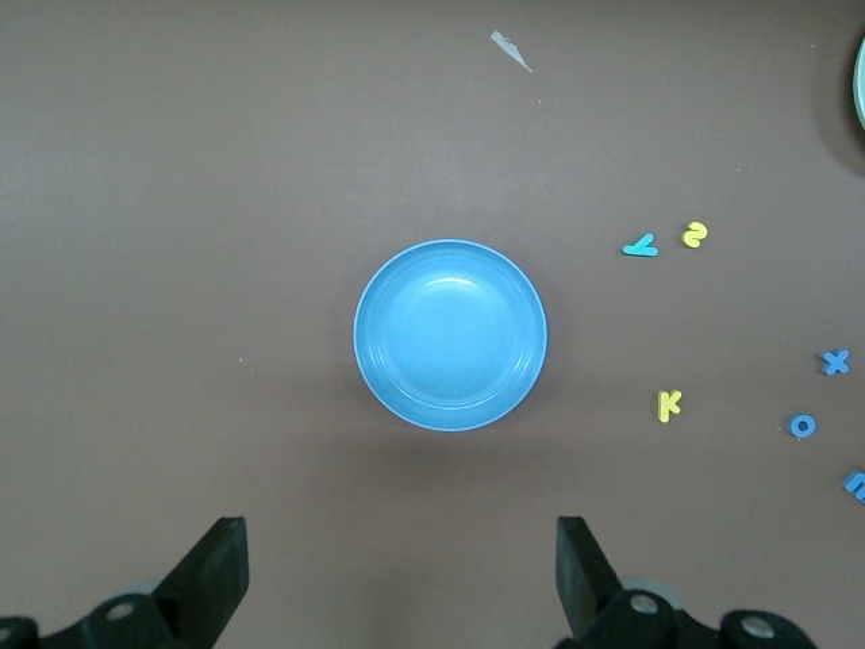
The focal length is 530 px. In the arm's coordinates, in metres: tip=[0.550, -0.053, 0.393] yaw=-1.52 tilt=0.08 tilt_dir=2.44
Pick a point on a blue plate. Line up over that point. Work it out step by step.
Blue plate: at (449, 318)
Where the gripper would land: (448, 334)
Offset right in the image ~ 0.002 m
Offset up in the image ~ 0.017 m
Image right, in the arm's axes = (cos(yaw), sin(yaw)) = (cos(-1.52), sin(-1.52)) = (0.051, -0.999)
Image up, in the arm's axes = (-sin(yaw), cos(yaw)) = (0.999, 0.051)
Move = offset right * image right + offset up * image up = 0.002 * (0.051, -0.999) + 0.017 * (0.999, 0.051) = (0.017, -0.001) m
Goal = tip + move = (0.550, -0.053) + (0.017, -0.001) = (0.567, -0.054) m
Length of the move = sqrt(0.017**2 + (-0.001)**2) = 0.017 m
Already lined up (within 0.02 m)? 0.017 < 0.02, so yes
